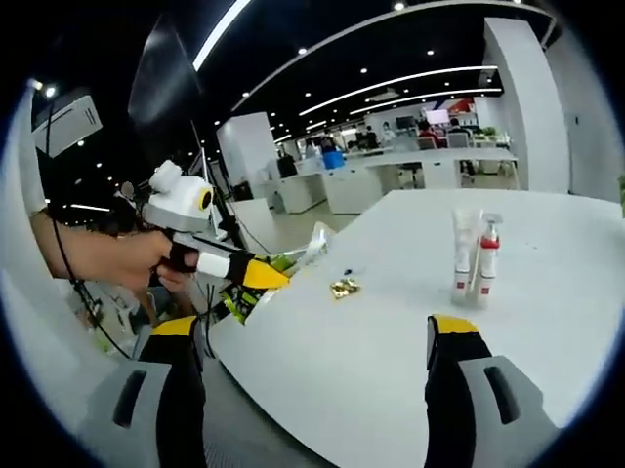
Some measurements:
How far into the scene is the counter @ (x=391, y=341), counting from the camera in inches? Roughly 11.8in from the viewpoint.
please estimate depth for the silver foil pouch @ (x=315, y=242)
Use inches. 7.5in from the camera.
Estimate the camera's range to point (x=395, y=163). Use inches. It's 91.0in away.
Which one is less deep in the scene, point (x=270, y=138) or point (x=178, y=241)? Looks like point (x=178, y=241).
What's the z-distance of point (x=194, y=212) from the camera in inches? Somewhere near 7.9in.
